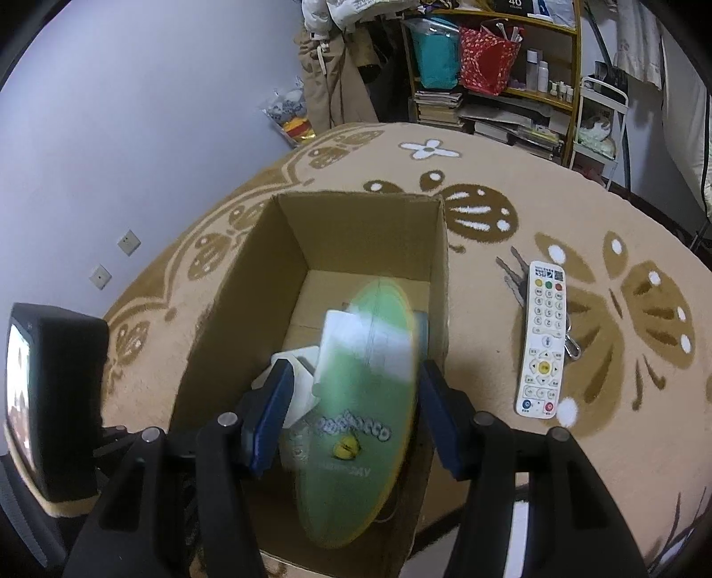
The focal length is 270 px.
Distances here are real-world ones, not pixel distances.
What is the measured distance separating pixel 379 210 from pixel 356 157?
29.3cm

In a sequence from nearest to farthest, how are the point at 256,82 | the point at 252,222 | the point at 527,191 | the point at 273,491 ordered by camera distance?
the point at 273,491 < the point at 527,191 < the point at 252,222 < the point at 256,82

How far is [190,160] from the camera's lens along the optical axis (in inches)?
35.50

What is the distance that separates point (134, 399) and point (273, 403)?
0.310 m

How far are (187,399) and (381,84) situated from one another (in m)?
1.330

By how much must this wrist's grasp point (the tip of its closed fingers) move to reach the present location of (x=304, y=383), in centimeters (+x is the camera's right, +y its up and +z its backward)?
(-3.9, -2.9, -6.6)

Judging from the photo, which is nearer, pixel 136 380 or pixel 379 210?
pixel 379 210

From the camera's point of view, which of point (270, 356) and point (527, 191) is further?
point (527, 191)

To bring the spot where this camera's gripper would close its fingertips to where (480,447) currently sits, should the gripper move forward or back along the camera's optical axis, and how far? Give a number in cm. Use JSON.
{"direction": "back", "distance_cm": 6.5}

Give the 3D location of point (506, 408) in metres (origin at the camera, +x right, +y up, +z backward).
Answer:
(0.128, -0.095, -0.192)

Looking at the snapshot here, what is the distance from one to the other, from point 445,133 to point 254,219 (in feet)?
1.321

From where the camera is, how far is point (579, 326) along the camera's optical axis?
0.686ft

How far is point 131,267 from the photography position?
89.2 cm

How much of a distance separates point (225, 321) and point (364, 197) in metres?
0.137

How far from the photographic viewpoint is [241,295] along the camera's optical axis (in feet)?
0.624

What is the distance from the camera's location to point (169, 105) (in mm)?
699

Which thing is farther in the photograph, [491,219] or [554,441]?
[491,219]

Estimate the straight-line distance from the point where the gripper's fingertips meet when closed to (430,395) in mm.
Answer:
44

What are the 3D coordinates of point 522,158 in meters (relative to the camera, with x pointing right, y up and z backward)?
(0.296, 0.242, -0.374)

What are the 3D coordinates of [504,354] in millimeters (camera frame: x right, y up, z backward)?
(134, -52, -217)

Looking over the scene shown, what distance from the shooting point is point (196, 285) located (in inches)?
13.25

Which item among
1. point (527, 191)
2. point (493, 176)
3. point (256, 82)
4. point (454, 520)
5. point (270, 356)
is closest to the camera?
point (454, 520)

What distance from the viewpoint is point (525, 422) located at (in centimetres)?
18.0

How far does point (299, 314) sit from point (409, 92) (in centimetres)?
116.5

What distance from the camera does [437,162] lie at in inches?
15.16

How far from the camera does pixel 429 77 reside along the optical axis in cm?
77.6

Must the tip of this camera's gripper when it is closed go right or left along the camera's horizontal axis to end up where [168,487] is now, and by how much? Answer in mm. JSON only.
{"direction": "left", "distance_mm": 53}
